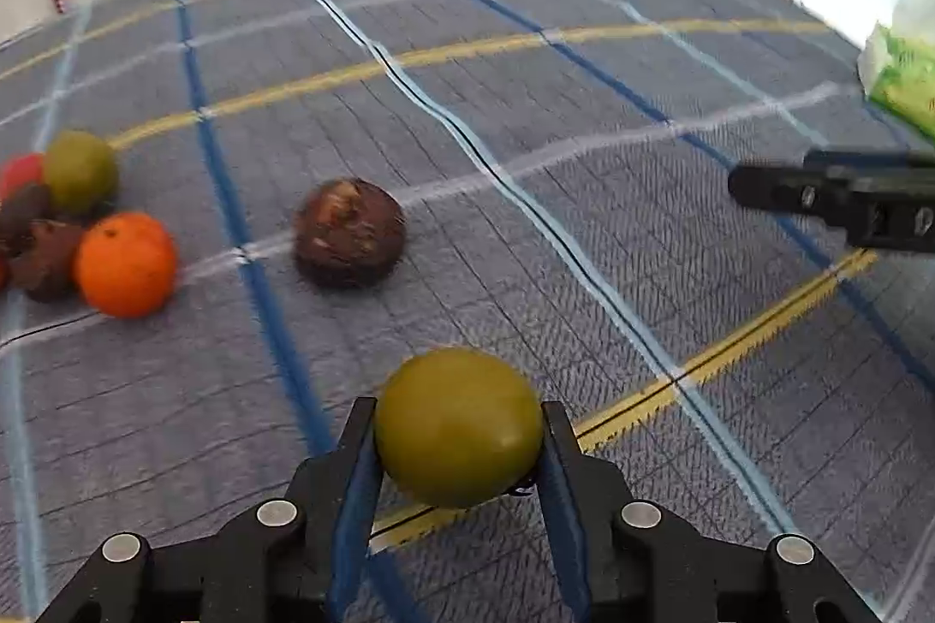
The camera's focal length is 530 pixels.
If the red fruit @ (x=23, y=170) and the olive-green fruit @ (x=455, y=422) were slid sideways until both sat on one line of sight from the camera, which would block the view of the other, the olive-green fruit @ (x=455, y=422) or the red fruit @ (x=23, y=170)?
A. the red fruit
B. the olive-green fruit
B
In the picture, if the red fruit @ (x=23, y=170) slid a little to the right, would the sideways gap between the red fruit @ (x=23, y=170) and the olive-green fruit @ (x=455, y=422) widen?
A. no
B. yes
A
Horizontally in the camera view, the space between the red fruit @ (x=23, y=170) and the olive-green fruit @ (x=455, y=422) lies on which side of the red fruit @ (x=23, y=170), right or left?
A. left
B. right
B
